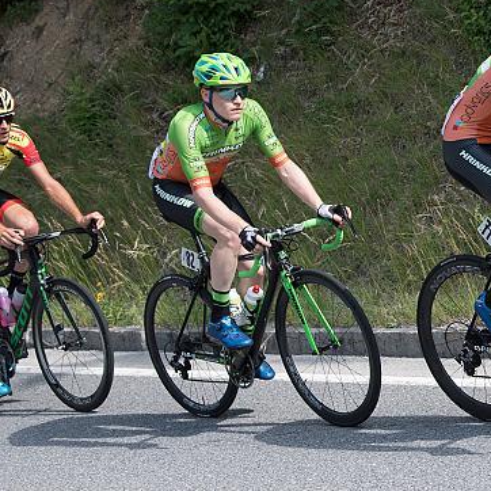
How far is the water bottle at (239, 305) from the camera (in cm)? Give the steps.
Edges: (230, 290), (246, 326)
True size ≈ 22.2 cm
Size in the image = sqrt((246 - 230)^2 + (326 - 290)^2) = 39 px
Focal length ≈ 2600 px
Distance = focal length * true size / size in the image = 2600 * 22.2 / 39 = 1480.0 cm
